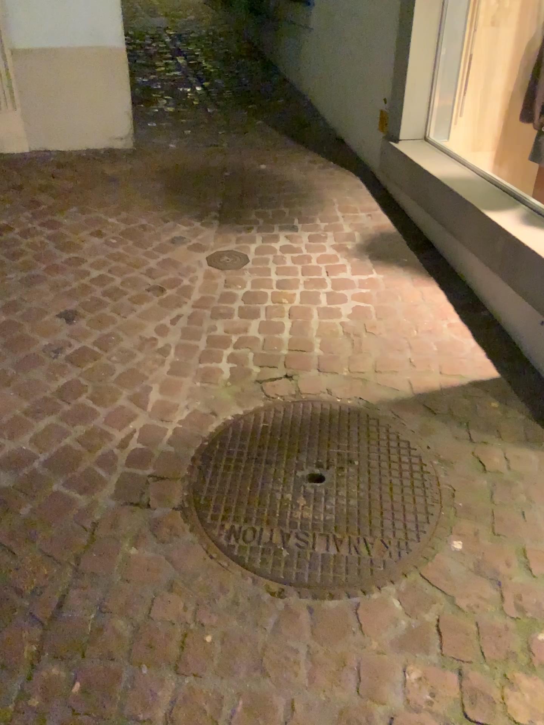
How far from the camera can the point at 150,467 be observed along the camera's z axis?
1.73m

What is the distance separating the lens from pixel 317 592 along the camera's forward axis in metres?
1.41

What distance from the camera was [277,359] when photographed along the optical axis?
2.15 metres

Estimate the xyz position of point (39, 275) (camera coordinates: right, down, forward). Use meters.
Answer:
(-0.96, -0.33, 2.50)

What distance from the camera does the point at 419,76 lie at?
3.00m

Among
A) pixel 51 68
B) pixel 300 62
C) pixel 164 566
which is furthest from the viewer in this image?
pixel 300 62

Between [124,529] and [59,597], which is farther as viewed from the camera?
[124,529]

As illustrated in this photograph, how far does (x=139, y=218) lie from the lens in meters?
3.01

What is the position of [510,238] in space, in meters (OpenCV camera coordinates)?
(0.83, -0.41, 2.10)

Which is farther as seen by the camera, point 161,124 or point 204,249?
point 161,124

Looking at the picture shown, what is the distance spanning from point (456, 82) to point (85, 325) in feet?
7.32

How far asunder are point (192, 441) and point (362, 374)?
0.64 meters

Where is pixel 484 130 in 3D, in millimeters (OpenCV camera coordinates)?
(1147, -1205, 3234)

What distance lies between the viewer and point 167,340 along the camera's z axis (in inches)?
87.4

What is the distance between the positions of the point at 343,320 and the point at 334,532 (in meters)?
1.00

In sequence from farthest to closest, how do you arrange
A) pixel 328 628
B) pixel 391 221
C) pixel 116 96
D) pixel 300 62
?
pixel 300 62, pixel 116 96, pixel 391 221, pixel 328 628

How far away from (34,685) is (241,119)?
4.20 m

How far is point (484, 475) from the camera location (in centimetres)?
169

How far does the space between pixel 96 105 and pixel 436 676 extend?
3.48 metres

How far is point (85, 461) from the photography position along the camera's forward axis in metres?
1.73

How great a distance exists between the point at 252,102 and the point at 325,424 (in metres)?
3.87

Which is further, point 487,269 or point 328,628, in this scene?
point 487,269

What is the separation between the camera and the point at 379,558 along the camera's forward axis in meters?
1.49
